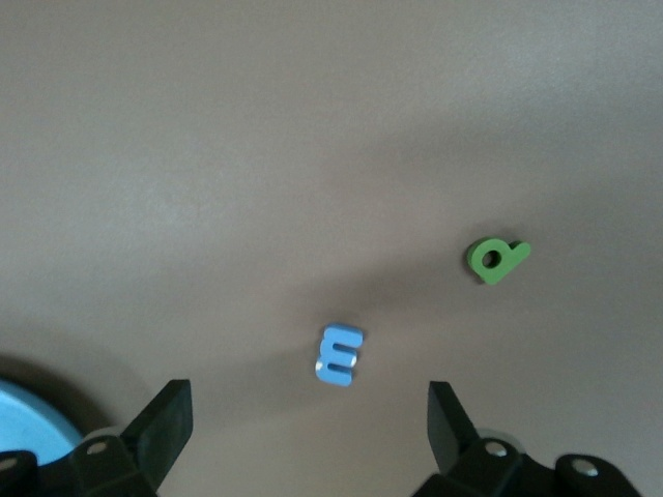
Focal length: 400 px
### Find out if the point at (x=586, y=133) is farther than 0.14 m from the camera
yes

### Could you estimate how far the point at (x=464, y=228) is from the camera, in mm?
approximately 236 mm

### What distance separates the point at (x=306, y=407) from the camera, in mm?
approximately 265 mm

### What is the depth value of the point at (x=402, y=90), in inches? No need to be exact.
approximately 9 in

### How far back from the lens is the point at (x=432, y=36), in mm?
approximately 215 mm

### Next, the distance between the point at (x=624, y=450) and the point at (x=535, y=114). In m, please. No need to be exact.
approximately 0.23 m

